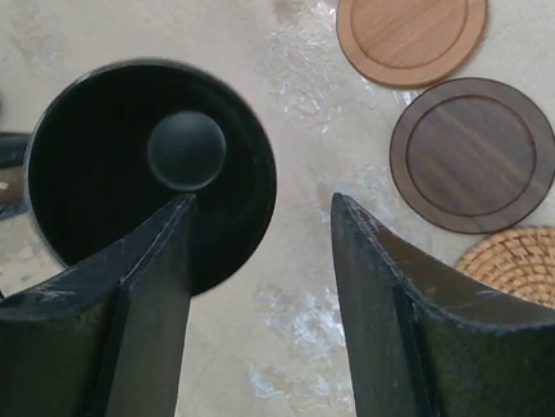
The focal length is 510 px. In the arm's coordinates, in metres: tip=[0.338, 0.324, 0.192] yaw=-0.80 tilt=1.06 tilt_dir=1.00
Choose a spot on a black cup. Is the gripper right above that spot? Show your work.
Black cup: at (142, 134)
Where the gripper would land: (263, 205)
Offset right in the picture ≈ -0.044 m
Offset up in the picture ≈ 0.025 m
Picture right, in the arm's axes = (cos(yaw), sin(yaw)) = (cos(-0.80), sin(-0.80)) = (0.697, -0.717)
Picture up, in the arm's axes = (-sin(yaw), cos(yaw)) = (0.717, 0.697)
Move = offset right × picture right + offset up × picture up = -0.044 × (0.697, -0.717) + 0.025 × (0.717, 0.697) = (-0.013, 0.049) m
Target = tip + move = (0.338, 0.324) + (-0.013, 0.049) = (0.325, 0.373) m
Distance to move = √((-0.013)² + 0.049²) = 0.051 m
Lined up (within 0.02 m)? 0.051 ≥ 0.02, so no
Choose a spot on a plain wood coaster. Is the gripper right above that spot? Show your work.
Plain wood coaster: at (472, 157)
Where the gripper would land: (263, 205)
Offset right in the picture ≈ 0.057 m
Offset up in the picture ≈ 0.028 m
Picture right, in the arm's axes = (cos(yaw), sin(yaw)) = (cos(-0.80), sin(-0.80)) = (0.697, -0.717)
Picture up, in the arm's axes = (-sin(yaw), cos(yaw)) = (0.717, 0.697)
Move = offset right × picture right + offset up × picture up = 0.057 × (0.697, -0.717) + 0.028 × (0.717, 0.697) = (0.060, -0.021) m
Target = tip + move = (0.338, 0.324) + (0.060, -0.021) = (0.398, 0.303) m
Distance to move = √(0.060² + (-0.021)²) = 0.064 m
Lined up (within 0.02 m)? 0.064 ≥ 0.02, so no
